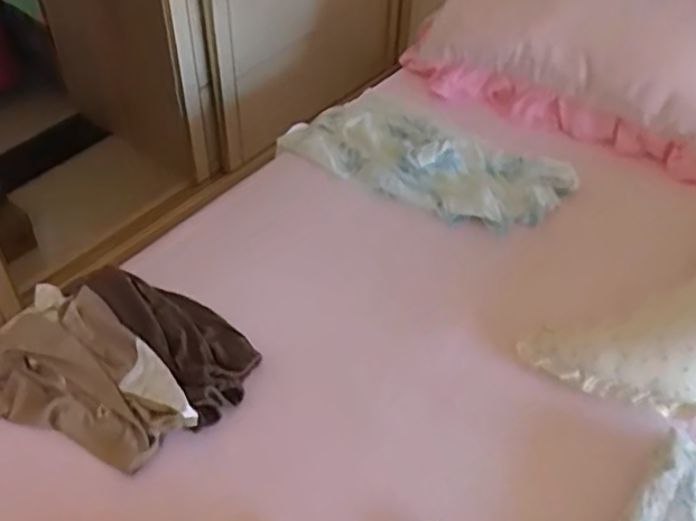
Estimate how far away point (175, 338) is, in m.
1.113
